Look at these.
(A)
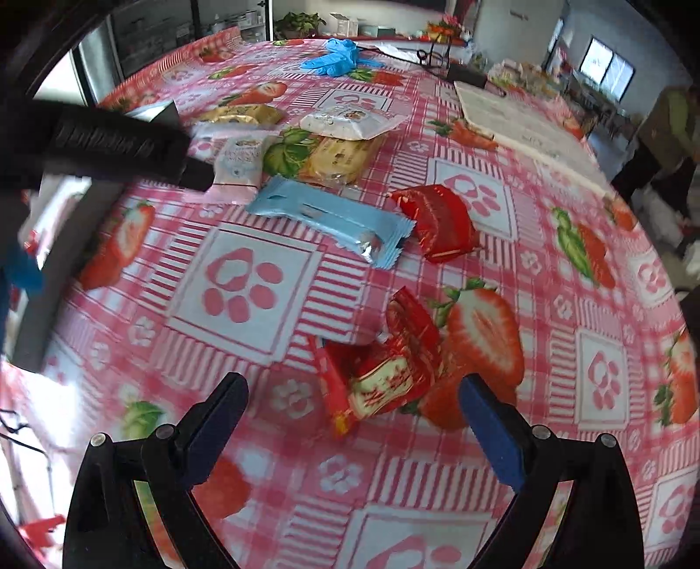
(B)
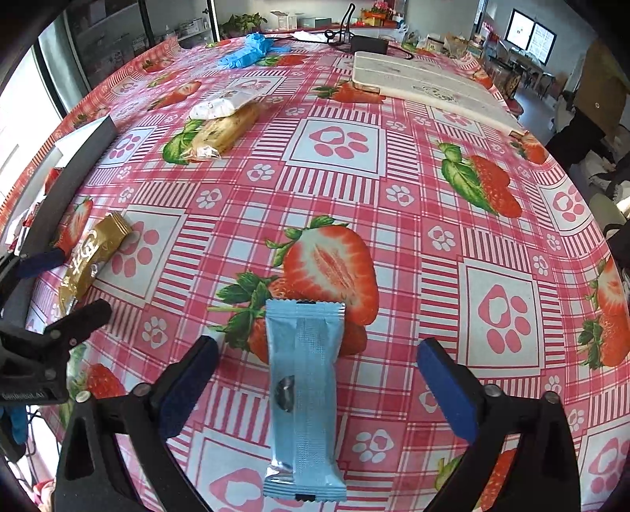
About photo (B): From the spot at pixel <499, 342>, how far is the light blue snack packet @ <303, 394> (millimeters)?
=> about 116 millimetres
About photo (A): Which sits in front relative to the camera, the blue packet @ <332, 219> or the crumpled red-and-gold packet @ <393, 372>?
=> the crumpled red-and-gold packet
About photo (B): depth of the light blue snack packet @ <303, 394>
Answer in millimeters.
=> about 91 millimetres
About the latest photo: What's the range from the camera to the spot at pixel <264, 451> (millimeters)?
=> about 89 millimetres
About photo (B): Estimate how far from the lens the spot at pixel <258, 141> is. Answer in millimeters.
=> about 175 millimetres
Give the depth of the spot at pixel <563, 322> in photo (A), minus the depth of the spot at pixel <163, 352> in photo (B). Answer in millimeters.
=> 34 millimetres
